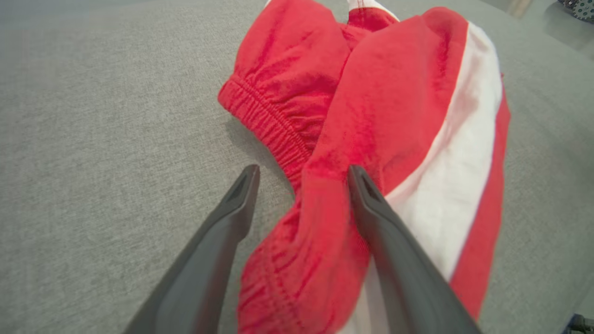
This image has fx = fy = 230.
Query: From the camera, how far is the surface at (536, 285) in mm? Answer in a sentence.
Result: The camera is 120 mm from the surface at (536, 285).
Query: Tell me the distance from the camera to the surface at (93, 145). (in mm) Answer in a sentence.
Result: It's roughly 127 mm from the lens.
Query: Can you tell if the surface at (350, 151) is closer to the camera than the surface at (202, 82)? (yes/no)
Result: yes
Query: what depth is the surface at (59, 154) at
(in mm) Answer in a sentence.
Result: It's 121 mm away.
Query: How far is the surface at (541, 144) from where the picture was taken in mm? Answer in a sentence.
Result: It's 178 mm away.
